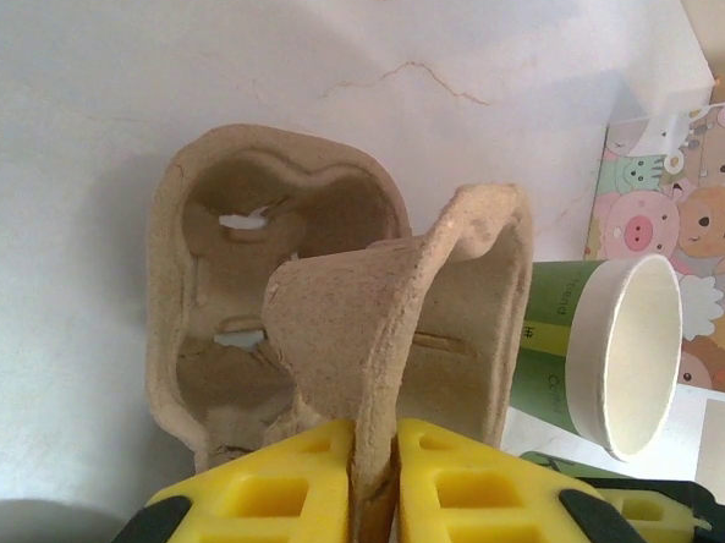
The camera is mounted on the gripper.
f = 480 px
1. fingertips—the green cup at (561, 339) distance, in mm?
Approximately 121 mm.
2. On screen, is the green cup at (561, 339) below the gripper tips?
No.
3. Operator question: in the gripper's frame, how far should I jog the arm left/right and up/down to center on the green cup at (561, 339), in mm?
Right 75 mm, down 36 mm.
